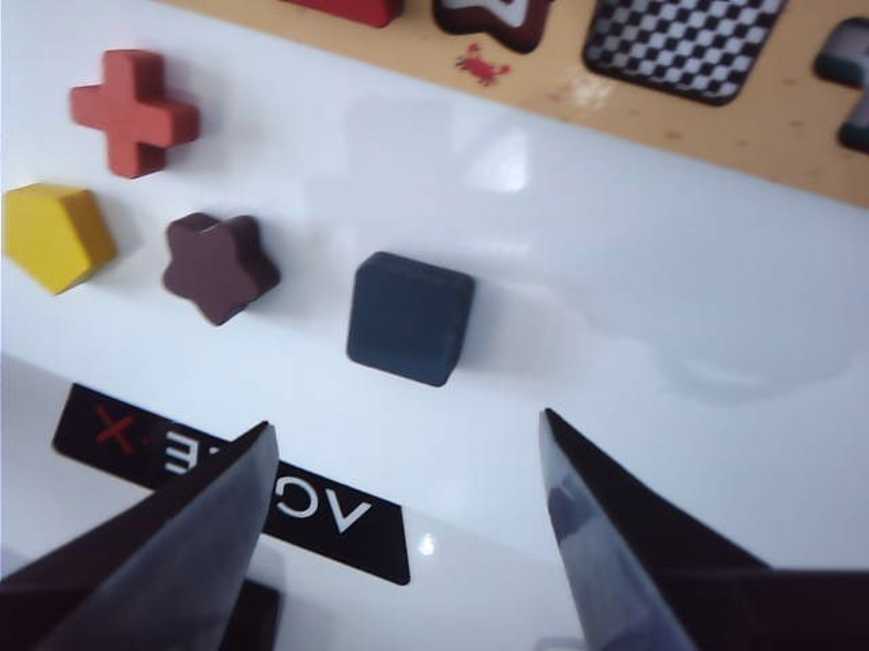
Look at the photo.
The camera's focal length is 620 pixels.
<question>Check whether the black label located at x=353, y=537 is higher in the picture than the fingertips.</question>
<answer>No</answer>
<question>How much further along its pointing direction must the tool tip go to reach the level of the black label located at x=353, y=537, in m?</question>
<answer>0.110 m</answer>
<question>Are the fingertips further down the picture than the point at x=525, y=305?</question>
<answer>Yes</answer>
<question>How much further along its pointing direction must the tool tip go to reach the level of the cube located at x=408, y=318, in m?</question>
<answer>0.043 m</answer>
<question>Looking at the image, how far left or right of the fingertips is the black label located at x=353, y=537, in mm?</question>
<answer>Left 33 mm</answer>
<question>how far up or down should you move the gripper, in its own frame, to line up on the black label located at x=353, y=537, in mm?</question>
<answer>Down 134 mm</answer>
